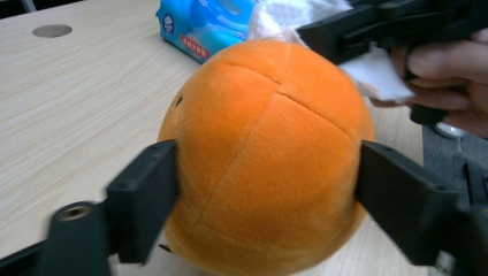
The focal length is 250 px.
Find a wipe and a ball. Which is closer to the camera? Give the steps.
Wipe: pixel (368, 69), depth ≈ 14.2 cm
Ball: pixel (265, 155), depth ≈ 7.8 cm
Compare the depths: 7.8 < 14.2
Closer: ball
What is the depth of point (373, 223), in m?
0.193
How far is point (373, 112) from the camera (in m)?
0.303
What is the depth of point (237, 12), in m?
0.325
